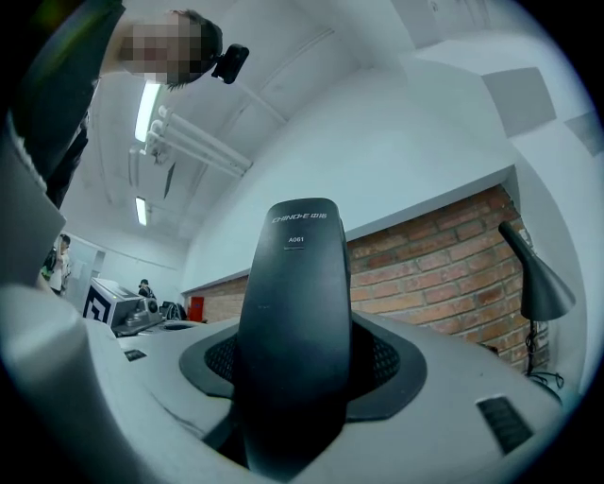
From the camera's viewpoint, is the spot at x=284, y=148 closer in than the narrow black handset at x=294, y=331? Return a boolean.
False
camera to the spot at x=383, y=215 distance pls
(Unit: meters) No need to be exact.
0.44
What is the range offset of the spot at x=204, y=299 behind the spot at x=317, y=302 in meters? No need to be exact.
1.81
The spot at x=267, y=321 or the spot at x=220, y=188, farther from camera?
spot at x=220, y=188
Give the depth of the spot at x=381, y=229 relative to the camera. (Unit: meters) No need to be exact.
0.51
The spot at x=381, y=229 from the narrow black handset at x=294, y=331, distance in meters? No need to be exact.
0.55
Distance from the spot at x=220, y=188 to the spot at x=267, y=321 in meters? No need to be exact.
2.90
